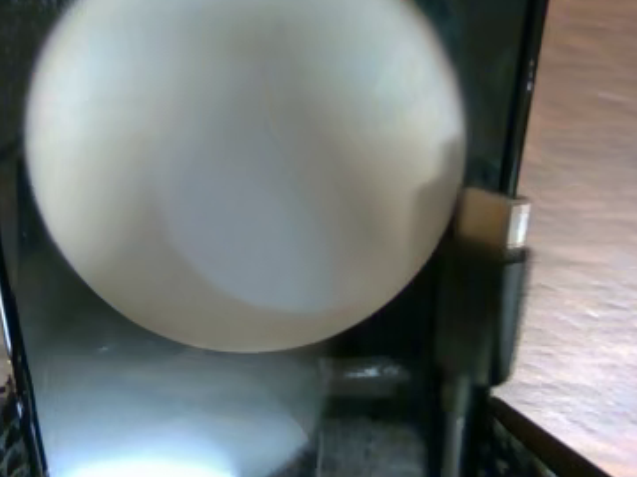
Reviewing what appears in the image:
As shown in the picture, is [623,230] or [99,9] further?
[623,230]

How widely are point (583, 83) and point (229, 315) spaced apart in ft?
0.197

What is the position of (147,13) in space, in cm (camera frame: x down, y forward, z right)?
(-2.8, 6.9, -2.1)

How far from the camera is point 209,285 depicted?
81mm

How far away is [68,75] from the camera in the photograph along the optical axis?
0.230 feet

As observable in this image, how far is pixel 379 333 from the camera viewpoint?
8.6 centimetres

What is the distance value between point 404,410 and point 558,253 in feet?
0.113

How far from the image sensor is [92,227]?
0.251ft

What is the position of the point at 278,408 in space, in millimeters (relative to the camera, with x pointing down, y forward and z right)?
(26, 89, -6)

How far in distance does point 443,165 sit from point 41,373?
67mm

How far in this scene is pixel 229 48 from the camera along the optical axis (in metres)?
0.071

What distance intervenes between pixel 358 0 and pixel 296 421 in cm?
6.2

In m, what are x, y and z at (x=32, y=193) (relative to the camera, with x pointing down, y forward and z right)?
(-0.006, 0.075, -0.039)

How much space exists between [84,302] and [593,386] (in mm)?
85

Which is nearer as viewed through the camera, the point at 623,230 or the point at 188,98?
the point at 188,98

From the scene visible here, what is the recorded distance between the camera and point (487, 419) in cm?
9.3

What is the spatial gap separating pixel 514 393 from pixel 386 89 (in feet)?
0.194

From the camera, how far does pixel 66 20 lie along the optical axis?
0.224ft

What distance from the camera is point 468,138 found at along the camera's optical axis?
0.268 feet

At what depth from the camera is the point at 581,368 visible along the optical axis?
10.2cm

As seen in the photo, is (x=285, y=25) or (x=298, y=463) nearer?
(x=285, y=25)
